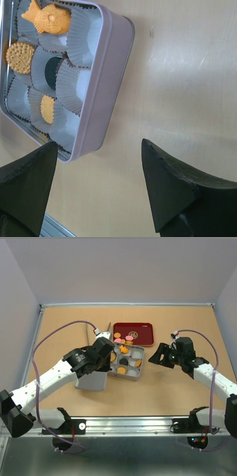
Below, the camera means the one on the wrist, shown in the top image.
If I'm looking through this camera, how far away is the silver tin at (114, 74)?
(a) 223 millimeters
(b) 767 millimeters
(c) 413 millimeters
a

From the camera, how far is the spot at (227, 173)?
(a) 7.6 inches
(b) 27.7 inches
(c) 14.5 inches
a

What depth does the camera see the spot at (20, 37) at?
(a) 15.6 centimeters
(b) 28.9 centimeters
b

